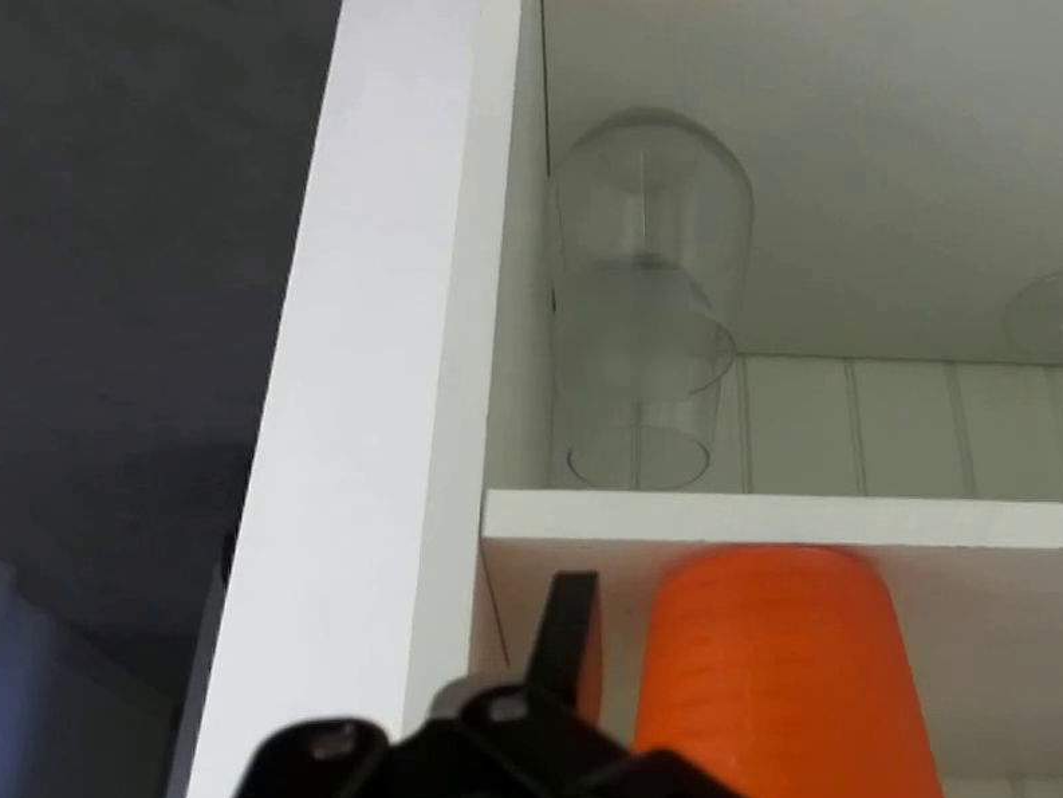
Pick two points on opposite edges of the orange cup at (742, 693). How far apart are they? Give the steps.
Real size ≈ 6.1 cm
Endpoints: (637, 707), (912, 672)
Apparent size = √((912 − 637)² + (707 − 672)²) = 277 px
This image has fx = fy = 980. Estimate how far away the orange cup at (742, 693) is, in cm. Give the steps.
Depth = focal length × real size ÷ apparent size = 980 × 6.1 ÷ 277 = 21.6 cm
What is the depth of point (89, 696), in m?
4.540
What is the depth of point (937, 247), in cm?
50.2
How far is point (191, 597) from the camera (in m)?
4.087
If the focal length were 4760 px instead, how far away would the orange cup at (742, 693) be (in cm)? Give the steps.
Depth = focal length × real size ÷ apparent size = 4760 × 6.1 ÷ 277 = 104.8 cm
